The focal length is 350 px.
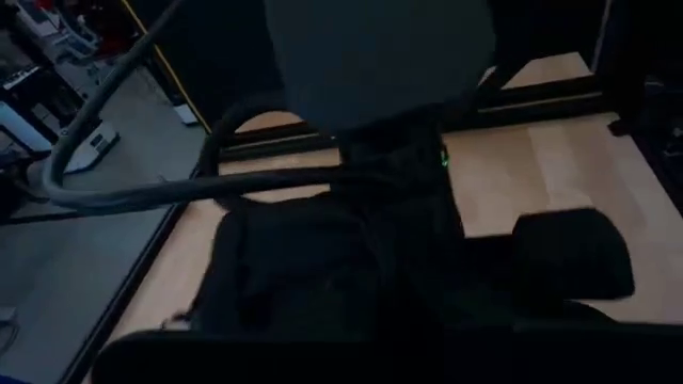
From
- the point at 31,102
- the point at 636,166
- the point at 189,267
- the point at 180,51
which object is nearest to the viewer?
the point at 636,166

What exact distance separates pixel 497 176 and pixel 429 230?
41.5 cm

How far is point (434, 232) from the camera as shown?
0.118m

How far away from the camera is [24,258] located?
7.810 ft

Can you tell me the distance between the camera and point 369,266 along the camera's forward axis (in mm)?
85

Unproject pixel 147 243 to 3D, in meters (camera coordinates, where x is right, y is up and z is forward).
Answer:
(-0.339, -0.083, 0.593)

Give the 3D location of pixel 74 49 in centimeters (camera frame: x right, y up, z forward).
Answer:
(-322.7, 174.6, 408.5)

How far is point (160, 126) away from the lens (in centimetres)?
327.3

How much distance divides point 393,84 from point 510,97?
55.1 cm

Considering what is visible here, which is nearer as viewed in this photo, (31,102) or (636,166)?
(636,166)

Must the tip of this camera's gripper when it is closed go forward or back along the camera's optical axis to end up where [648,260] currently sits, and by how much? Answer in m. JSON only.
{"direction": "forward", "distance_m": 0.243}

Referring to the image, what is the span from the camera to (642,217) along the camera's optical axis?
385mm

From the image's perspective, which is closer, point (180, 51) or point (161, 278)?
point (161, 278)

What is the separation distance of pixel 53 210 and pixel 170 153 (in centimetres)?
101.3

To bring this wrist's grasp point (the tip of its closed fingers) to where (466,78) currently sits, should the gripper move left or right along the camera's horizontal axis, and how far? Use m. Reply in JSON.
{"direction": "right", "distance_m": 0.024}

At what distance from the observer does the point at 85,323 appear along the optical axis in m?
1.788

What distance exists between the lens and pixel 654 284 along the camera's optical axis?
13.26 inches

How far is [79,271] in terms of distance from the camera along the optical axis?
211.1cm

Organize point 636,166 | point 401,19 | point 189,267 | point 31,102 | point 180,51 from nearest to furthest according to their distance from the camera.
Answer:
point 401,19 → point 636,166 → point 189,267 → point 180,51 → point 31,102

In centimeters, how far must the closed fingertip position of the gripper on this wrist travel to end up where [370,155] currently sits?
3.6

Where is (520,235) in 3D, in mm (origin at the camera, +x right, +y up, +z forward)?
(75, -17, 147)

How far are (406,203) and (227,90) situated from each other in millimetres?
1509

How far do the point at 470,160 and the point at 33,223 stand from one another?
135.08 inches

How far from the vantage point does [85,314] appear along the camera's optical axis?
183.9cm

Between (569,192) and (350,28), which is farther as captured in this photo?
(569,192)

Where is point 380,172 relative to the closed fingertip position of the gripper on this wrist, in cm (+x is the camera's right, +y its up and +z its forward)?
(0.3, 2.7, 1.1)

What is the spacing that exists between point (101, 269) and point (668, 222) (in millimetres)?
2508
